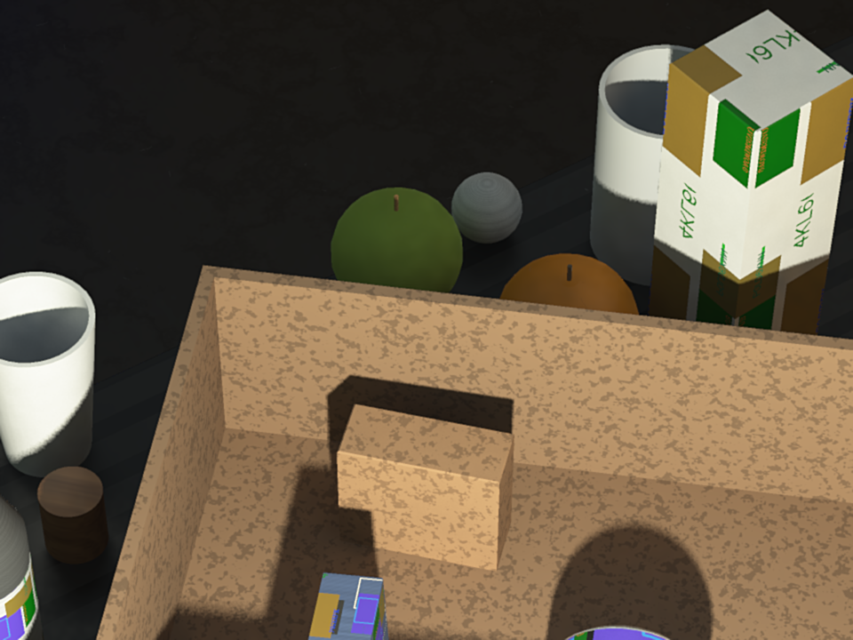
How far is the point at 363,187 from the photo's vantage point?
2755 millimetres

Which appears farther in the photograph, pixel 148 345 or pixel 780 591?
pixel 148 345

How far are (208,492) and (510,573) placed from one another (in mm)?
166

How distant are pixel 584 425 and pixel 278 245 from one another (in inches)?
48.49

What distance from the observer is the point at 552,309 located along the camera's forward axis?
56.78 inches

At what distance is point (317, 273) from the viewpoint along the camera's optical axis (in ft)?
8.788

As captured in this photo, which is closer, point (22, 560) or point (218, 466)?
point (22, 560)

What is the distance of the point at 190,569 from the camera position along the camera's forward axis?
4.853 feet

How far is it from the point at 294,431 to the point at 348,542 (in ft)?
0.256

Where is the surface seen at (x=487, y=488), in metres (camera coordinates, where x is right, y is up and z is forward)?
(0.030, -0.083, 1.430)

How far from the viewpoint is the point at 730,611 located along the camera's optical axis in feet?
4.796

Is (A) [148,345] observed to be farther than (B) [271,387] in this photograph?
Yes

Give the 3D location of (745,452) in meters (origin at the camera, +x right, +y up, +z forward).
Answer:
(0.164, -0.069, 1.493)

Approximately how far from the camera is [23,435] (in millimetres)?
1494

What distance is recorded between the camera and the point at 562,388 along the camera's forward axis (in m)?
1.478

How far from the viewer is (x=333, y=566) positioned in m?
1.481

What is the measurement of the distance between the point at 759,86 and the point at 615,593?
0.266 meters
